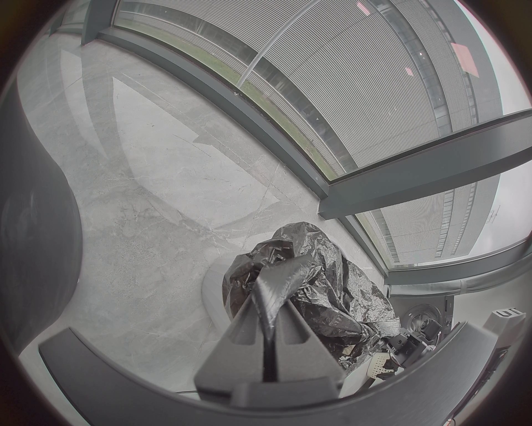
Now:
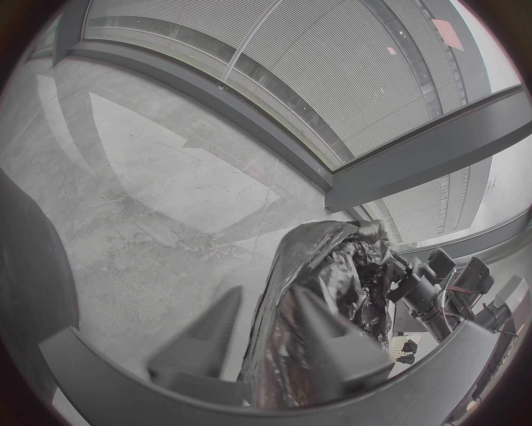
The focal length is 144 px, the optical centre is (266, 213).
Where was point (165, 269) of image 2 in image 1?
[166, 243]
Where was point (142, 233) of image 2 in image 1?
[152, 209]
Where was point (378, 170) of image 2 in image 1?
[371, 183]
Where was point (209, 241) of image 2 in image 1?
[207, 225]
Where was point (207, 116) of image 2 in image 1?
[221, 118]
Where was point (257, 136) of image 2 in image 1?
[263, 141]
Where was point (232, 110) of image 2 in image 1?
[243, 115]
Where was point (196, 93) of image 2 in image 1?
[213, 96]
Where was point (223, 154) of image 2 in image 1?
[230, 153]
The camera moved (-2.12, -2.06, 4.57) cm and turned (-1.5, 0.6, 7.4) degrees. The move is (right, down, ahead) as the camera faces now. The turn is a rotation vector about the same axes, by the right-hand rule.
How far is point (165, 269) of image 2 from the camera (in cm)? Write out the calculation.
Match in image 1: (166, 243)
Lens distortion: too large to triangulate
Depth ≈ 21.8 cm
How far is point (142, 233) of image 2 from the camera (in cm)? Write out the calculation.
Match in image 1: (152, 209)
Lens distortion: too large to triangulate
Depth ≈ 20.8 cm
